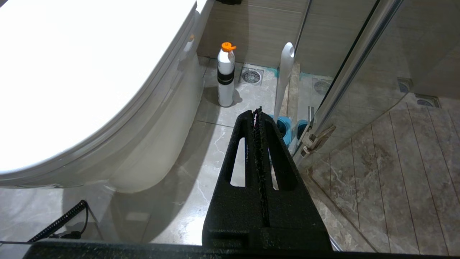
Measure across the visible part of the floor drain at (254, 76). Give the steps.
Real size ≈ 8.4 cm
Endpoints: (242, 76), (261, 76)
Apparent size = 261 − 242 = 19 px
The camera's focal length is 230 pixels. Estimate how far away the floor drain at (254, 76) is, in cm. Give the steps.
Depth = focal length × real size / apparent size = 230 × 8.4 / 19 = 101.7 cm
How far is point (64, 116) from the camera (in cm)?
35.0
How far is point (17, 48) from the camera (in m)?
0.426
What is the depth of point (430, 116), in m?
0.892
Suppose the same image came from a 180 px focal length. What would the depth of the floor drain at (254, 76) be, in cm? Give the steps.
Depth = focal length × real size / apparent size = 180 × 8.4 / 19 = 79.6 cm
